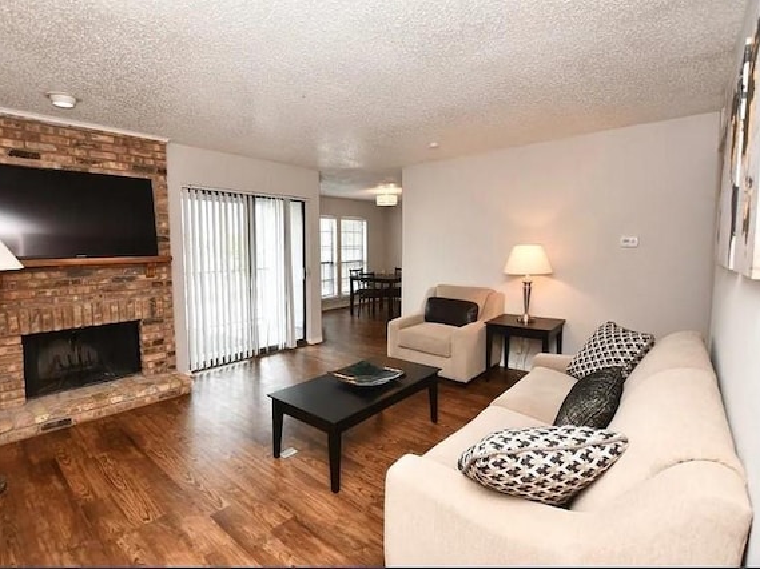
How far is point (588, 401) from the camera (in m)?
1.712
